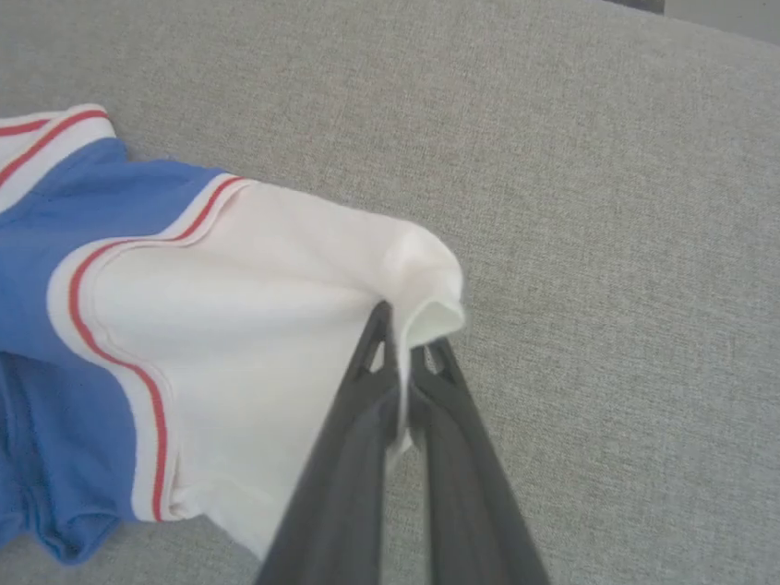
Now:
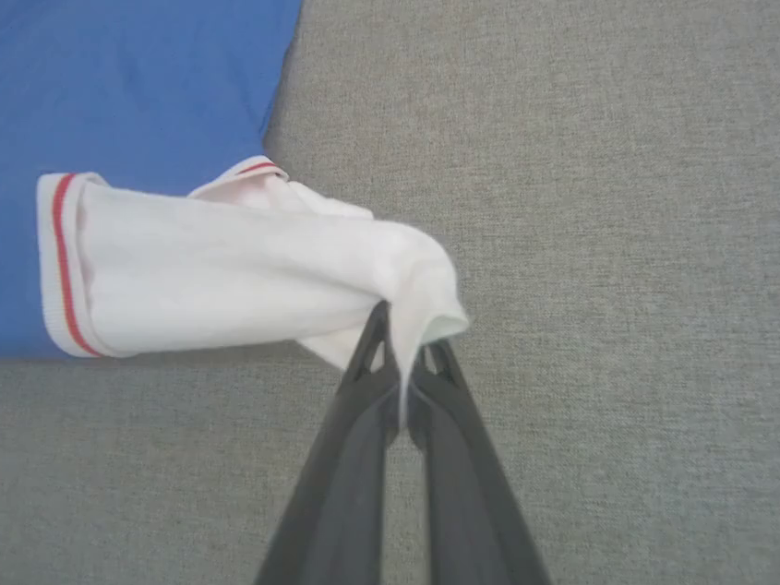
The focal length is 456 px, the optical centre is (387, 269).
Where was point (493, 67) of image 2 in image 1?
[544, 405]
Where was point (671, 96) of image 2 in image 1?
[712, 519]
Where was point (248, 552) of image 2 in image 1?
out of view
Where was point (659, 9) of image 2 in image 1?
[732, 393]
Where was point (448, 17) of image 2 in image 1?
[508, 300]
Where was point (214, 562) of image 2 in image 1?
out of view
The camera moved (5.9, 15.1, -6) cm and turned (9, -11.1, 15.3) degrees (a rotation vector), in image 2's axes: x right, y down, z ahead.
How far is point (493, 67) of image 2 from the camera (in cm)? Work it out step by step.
Match in image 1: (544, 405)
Lens distortion: small
Without the rotation = (544, 405) rotated by (-9, 11.1, -15.3) degrees = (711, 438)
Parallax in y = 438 − 67 = 371 px
Pixels from centre = 438 − 269 = 169 px
Depth = (focal length × move down − pixels from centre × move ahead) ÷ parallax = (456 × 15.1 − 169 × (-6)) ÷ 371 = (6885.6 − (-1014)) ÷ 371 = 7899.6 ÷ 371 = 21.3 cm
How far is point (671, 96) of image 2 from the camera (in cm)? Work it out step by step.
Match in image 1: (712, 519)
Lens distortion: small
Without the rotation = (712, 519) rotated by (-9, 11.1, -15.3) degrees = (1006, 544)
Parallax in y = 544 − 96 = 448 px
Pixels from centre = 544 − 269 = 275 px
Depth = (focal length × move down − pixels from centre × move ahead) ÷ parallax = (456 × 15.1 − 275 × (-6)) ÷ 448 = (6885.6 − (-1650)) ÷ 448 = 8535.6 ÷ 448 = 19.1 cm
